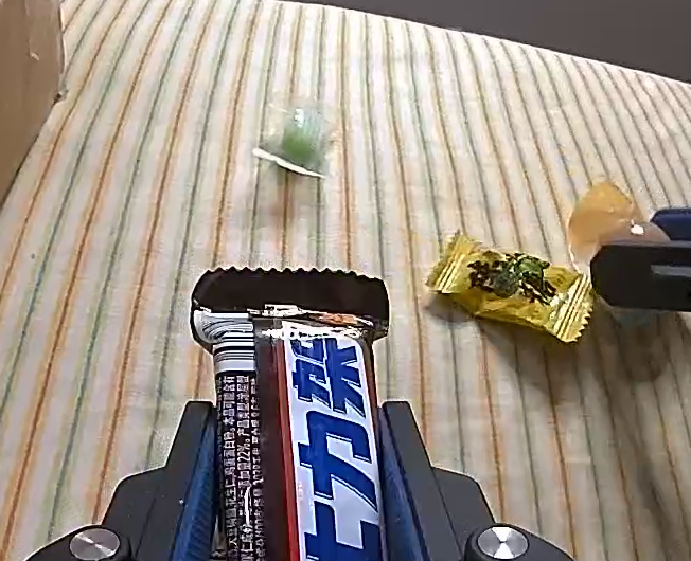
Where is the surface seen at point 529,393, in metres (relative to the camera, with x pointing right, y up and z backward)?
(0.051, -0.031, -0.173)

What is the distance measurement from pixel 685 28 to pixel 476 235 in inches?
22.87

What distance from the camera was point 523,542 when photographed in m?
0.080

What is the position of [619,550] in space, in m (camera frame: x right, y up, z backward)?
(0.071, -0.070, -0.147)

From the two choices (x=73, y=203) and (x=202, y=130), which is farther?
(x=202, y=130)

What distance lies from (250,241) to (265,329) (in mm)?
67

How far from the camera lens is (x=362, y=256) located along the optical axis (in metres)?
0.190

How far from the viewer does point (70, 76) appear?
0.709 feet

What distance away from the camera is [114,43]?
229mm

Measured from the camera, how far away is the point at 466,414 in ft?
0.542

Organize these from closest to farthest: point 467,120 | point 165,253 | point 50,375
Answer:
1. point 50,375
2. point 165,253
3. point 467,120

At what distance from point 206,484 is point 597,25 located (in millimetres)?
656

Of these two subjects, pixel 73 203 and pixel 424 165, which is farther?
pixel 424 165

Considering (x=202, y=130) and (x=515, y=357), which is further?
(x=202, y=130)

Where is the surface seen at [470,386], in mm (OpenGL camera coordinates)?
(33, -29, -171)

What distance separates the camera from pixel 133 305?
16.4 centimetres

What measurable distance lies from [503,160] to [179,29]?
0.453 feet

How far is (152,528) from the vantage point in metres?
0.083

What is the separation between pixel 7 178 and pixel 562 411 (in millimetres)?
172

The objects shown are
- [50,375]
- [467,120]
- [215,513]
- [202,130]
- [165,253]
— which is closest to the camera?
[215,513]

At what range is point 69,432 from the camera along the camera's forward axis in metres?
0.140

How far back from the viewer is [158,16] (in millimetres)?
246

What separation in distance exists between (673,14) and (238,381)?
0.676 m
